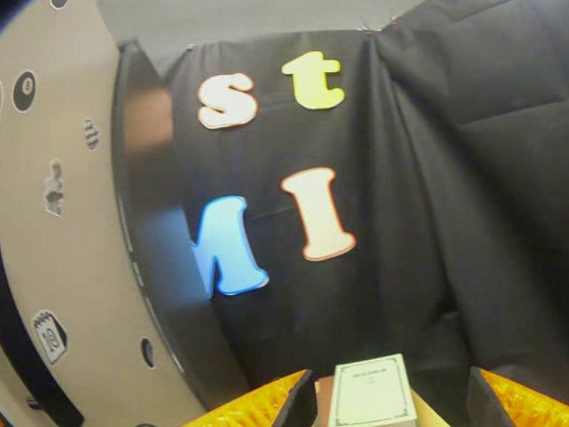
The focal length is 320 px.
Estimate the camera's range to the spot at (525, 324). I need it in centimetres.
about 54.9 cm

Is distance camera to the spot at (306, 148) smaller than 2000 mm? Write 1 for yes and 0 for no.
1

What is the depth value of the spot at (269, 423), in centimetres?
about 9.5 cm

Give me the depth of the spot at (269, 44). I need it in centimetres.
about 102.9 cm

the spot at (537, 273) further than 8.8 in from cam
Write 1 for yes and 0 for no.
1

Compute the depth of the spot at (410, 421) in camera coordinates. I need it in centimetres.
about 39.0 cm

